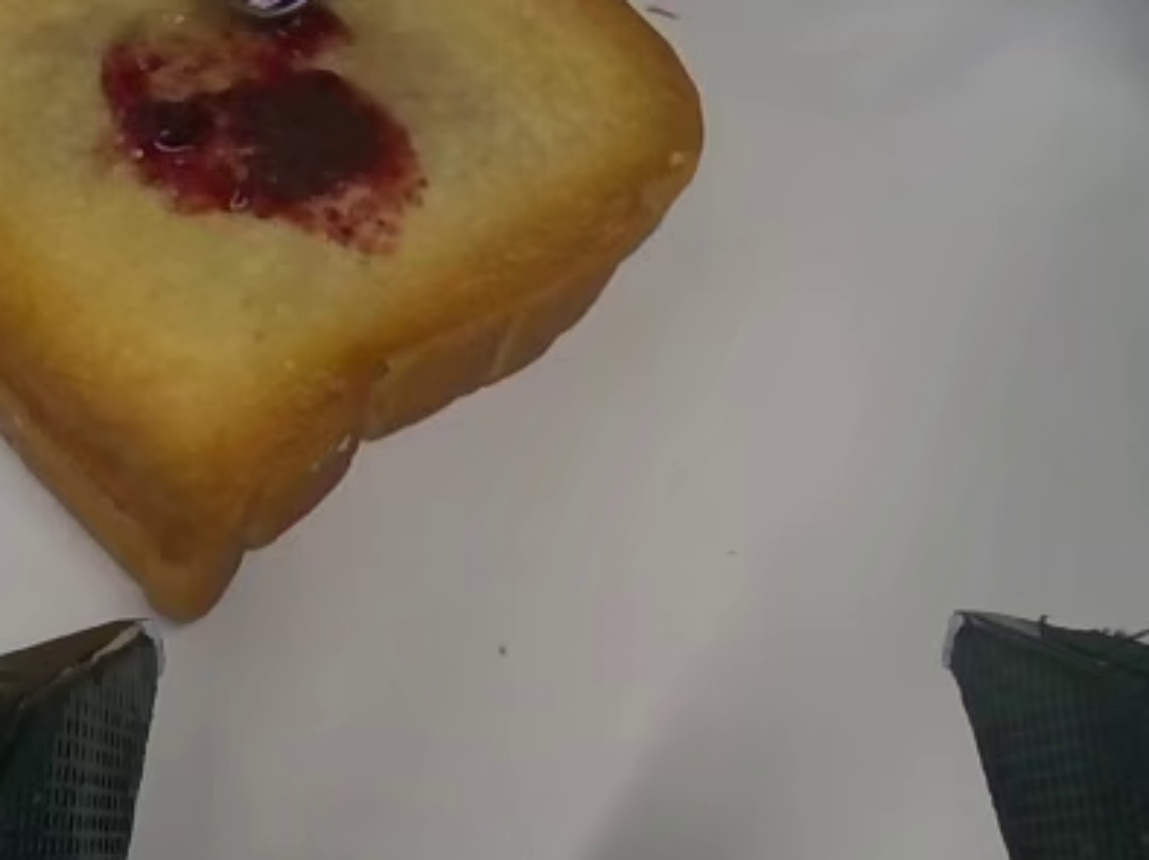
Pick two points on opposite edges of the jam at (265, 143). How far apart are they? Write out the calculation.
Physical span ~ 4.2 cm
Edges: (134, 169), (395, 119)
Apparent span = sqrt((395 - 134)**2 + (169 - 119)**2) = 266 px
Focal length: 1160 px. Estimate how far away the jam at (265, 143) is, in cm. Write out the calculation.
Distance from the camera = focal length * physical span / apparent span = 1160 * 4.2 / 266 = 18.3 cm
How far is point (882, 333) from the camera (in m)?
0.206
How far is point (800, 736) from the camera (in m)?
0.162
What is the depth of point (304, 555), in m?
0.160
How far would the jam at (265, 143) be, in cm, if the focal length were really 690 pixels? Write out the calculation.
Distance from the camera = focal length * physical span / apparent span = 690 * 4.2 / 266 = 10.9 cm
